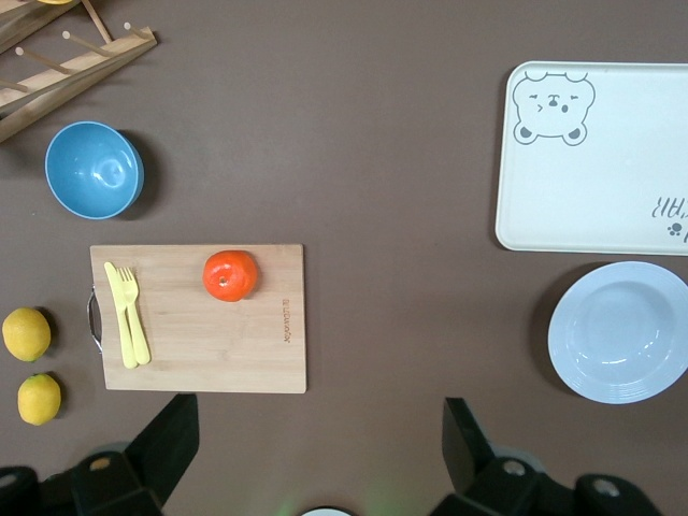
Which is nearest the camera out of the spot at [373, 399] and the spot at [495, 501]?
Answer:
spot at [495, 501]
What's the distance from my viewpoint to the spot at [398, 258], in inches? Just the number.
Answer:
25.1
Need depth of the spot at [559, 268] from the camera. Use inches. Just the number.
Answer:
24.8
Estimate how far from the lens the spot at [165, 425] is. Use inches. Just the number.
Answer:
5.0
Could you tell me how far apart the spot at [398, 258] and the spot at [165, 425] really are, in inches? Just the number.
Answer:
20.9
